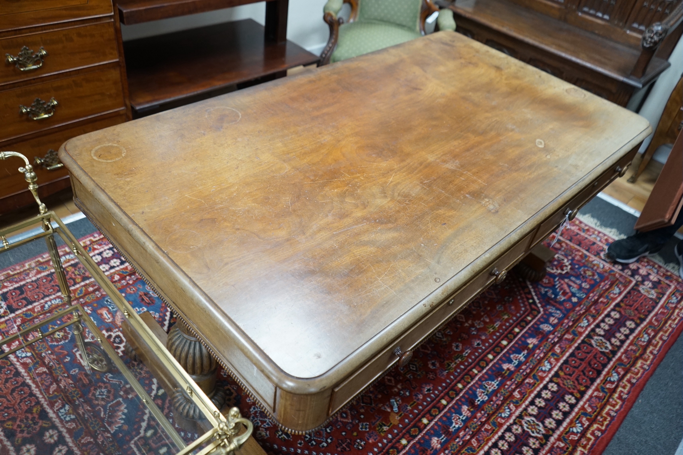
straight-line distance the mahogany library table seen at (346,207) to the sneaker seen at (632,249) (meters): 1.4
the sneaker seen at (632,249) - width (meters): 0.1
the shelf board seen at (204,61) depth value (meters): 2.9
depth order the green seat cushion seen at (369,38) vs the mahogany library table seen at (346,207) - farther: green seat cushion
